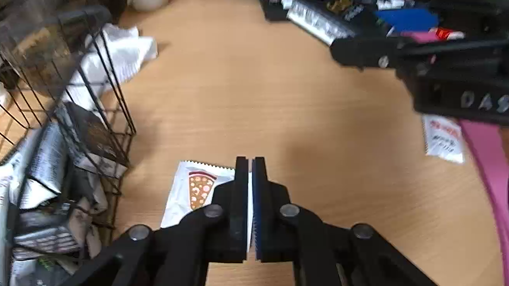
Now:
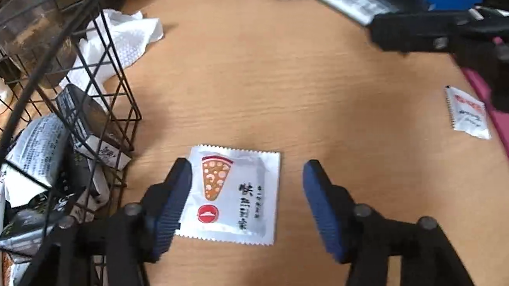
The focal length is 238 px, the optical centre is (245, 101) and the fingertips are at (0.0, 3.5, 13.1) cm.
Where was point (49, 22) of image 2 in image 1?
[50, 33]
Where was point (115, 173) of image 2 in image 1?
[112, 182]
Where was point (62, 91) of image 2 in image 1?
[63, 106]
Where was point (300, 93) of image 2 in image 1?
[282, 115]
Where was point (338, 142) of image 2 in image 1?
[317, 163]
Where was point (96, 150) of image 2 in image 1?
[98, 162]
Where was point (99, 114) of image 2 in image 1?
[98, 128]
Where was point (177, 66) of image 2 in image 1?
[169, 84]
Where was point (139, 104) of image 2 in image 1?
[134, 120]
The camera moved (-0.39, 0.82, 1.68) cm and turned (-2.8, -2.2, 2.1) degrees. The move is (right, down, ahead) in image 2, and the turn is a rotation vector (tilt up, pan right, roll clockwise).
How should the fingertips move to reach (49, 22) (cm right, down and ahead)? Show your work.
Match in image 1: (50, 33)
Lens distortion: too large to triangulate
Estimated depth ≈ 17.8 cm
Right of the camera ≈ -20.9 cm
Down from the camera ≈ -8.4 cm
From the fingertips = (right, down, depth) - fingertips = (-20.9, -8.4, 17.8) - (0.0, 3.5, 13.1) = (-20.9, -11.9, 4.7) cm
Between the fingers? no
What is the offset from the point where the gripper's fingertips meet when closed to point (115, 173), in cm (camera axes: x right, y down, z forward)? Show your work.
Match in image 1: (112, 182)
Lens distortion: too large to triangulate
Estimated depth ≈ 13.7 cm
Right of the camera ≈ -8.7 cm
Down from the camera ≈ 4.9 cm
From the fingertips = (right, down, depth) - fingertips = (-8.7, 4.9, 13.7) - (0.0, 3.5, 13.1) = (-8.7, 1.4, 0.6) cm
Between the fingers? no
